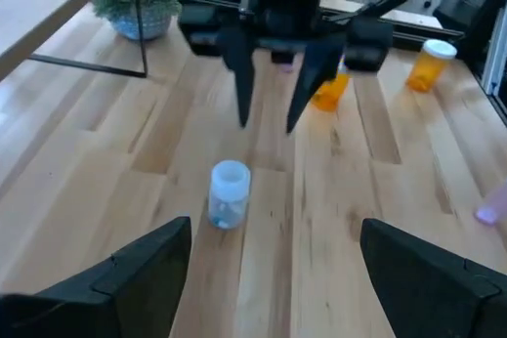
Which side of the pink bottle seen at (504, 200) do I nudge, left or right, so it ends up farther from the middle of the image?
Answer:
left
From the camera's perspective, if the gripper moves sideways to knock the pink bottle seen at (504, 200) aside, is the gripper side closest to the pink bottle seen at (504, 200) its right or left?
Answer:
right
